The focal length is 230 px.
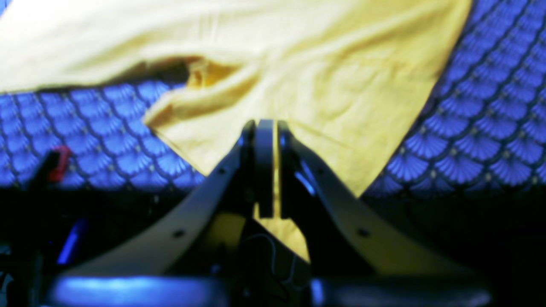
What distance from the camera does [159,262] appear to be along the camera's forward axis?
4.9 centimetres

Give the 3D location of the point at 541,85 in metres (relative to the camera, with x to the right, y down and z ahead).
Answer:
(0.239, -0.061, 0.203)

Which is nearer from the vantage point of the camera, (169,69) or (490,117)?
(490,117)

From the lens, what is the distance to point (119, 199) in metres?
0.21

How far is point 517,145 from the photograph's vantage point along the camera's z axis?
0.612 ft

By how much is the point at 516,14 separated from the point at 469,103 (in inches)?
4.99

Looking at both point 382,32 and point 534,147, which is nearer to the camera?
point 534,147

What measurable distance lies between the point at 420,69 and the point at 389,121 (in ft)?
0.21

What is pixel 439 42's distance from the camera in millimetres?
229

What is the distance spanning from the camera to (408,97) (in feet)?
0.69

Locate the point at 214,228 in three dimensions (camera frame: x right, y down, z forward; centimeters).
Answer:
(-1.7, 2.1, 6.5)

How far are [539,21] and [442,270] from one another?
1.096ft

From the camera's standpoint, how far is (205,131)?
21.4 cm

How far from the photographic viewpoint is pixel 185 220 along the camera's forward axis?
63 mm

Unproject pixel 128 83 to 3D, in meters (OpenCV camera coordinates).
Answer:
(-0.151, -0.073, 0.242)

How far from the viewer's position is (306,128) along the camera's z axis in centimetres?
20.7

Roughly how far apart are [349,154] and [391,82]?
8.4 centimetres

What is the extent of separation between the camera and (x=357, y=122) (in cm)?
20.7

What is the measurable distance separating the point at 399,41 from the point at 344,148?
0.426 ft

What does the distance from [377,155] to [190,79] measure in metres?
0.19
